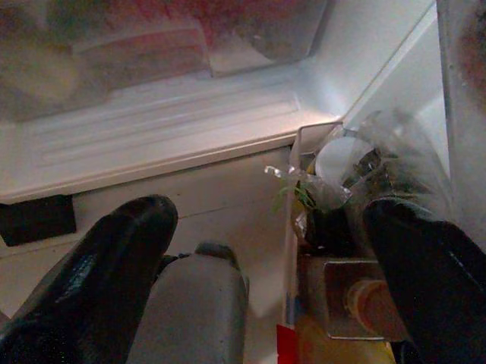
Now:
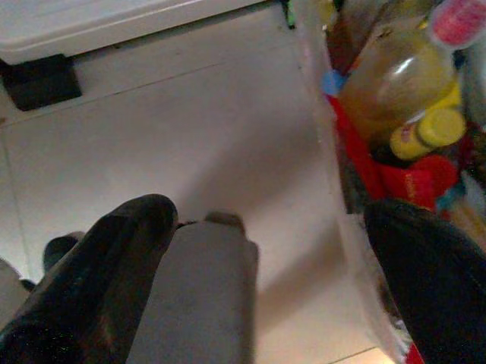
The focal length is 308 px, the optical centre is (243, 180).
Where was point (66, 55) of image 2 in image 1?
[66, 194]
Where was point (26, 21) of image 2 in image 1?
[28, 173]
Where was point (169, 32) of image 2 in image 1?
[171, 175]
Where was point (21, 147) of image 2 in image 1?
[9, 282]
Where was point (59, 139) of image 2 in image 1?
hidden
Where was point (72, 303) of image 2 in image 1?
on the gripper
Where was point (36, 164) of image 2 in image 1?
[22, 302]
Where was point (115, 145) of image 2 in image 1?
hidden
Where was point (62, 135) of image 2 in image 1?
hidden
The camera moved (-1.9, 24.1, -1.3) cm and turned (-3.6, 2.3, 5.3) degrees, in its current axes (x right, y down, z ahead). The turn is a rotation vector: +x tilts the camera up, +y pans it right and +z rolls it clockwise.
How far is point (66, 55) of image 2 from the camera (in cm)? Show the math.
Match in image 1: (66, 194)
Lens distortion: small
With the camera's turn undone = (66, 194) rotated by (3.6, -2.3, -5.3) degrees = (51, 192)
Disparity in y = 192 - 55 = 137 px
Pixels from centre = 192 - 180 = 12 px
Depth = (focal length · move down - pixels from centre · move ahead) / disparity = (308 · 24.1 - 12 · (-1.3)) / 137 = (7422.8 - (-15.6)) / 137 = 7438.4 / 137 = 54.3 cm
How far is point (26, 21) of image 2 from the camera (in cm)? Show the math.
Match in image 1: (28, 173)
Lens distortion: small
With the camera's turn undone = (28, 173) rotated by (3.6, -2.3, -5.3) degrees = (8, 174)
Disparity in y = 174 - 21 = 153 px
Pixels from centre = 174 - 180 = -6 px
Depth = (focal length · move down - pixels from centre · move ahead) / disparity = (308 · 24.1 - (-6) · (-1.3)) / 153 = (7422.8 - 7.8) / 153 = 7415 / 153 = 48.5 cm
